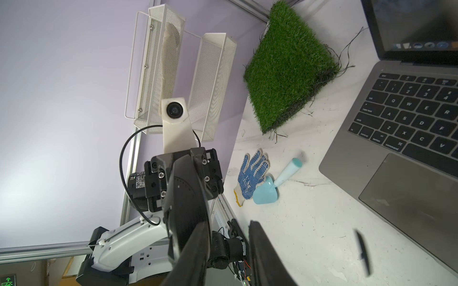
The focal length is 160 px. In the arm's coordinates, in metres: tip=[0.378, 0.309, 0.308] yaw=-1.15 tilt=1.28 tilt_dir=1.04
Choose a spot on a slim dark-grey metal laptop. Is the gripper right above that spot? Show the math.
Slim dark-grey metal laptop: pixel (390, 159)
Spot straight below the gripper: (416, 226)
Gap right in the image ~ 0.003 m
Gap up in the image ~ 0.086 m
Image right, in the arm's axes = (cos(yaw), sin(yaw)) = (cos(-1.15), sin(-1.15)) = (0.408, -0.913)
Image up, in the arm's axes = (-sin(yaw), cos(yaw)) = (0.913, 0.408)
Move = gap right * image right + gap up * image up = 0.003 * (0.408, -0.913) + 0.086 * (0.913, 0.408) = (0.080, 0.032) m
Goal = tip + move = (0.378, 0.309) + (0.080, 0.032) = (0.458, 0.341) m
Distance to move = sqrt(0.080**2 + 0.032**2) = 0.086 m
Lined up (within 0.02 m)? 0.086 >= 0.02, so no
